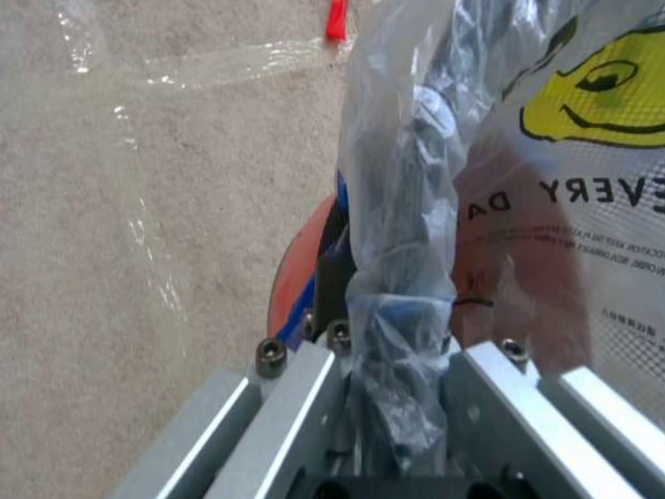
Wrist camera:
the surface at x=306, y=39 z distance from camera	61.8 cm
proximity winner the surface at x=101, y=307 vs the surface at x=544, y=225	the surface at x=544, y=225
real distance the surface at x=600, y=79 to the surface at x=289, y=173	45.0 cm
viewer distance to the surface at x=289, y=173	55.8 cm
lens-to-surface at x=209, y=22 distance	53.1 cm
